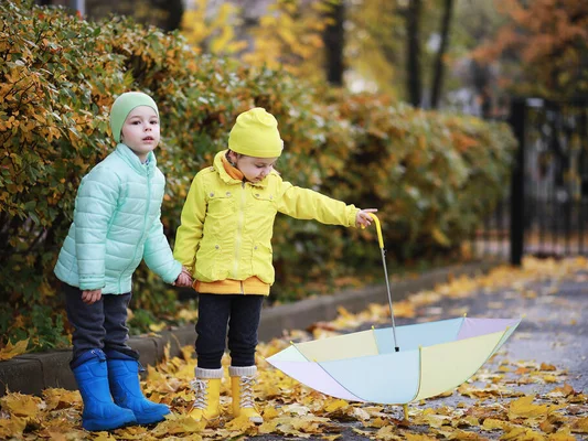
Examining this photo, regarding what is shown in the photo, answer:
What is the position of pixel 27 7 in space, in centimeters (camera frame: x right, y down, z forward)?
(-147, -117, 516)

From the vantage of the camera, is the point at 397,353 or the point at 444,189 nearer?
the point at 397,353

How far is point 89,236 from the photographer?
413 centimetres

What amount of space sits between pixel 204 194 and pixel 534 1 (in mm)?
19776

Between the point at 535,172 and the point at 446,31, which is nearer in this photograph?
the point at 535,172

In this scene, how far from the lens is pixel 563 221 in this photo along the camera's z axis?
23.3m

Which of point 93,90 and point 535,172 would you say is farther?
point 535,172

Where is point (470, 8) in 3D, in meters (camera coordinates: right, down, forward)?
(7.14, -8.58, 37.90)

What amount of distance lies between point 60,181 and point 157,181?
35.8 inches

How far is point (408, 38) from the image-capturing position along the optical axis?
22436mm

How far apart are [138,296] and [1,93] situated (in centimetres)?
240

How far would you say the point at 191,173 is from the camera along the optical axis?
632cm

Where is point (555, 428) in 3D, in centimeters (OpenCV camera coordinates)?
(119, 95, 427)

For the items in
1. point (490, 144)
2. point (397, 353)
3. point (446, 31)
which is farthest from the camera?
point (446, 31)

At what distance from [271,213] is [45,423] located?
146 cm

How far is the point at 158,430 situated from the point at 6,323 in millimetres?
1601

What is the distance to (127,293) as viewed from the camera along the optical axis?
4.54 m

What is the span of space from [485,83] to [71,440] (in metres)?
35.7

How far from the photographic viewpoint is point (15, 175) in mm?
4712

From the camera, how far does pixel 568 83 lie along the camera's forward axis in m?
22.6

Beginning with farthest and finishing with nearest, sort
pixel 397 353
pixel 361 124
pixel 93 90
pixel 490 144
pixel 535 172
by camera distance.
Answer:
pixel 535 172 → pixel 490 144 → pixel 361 124 → pixel 93 90 → pixel 397 353

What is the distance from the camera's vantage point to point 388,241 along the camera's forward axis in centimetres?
1216

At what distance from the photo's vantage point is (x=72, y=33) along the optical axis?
5051 mm
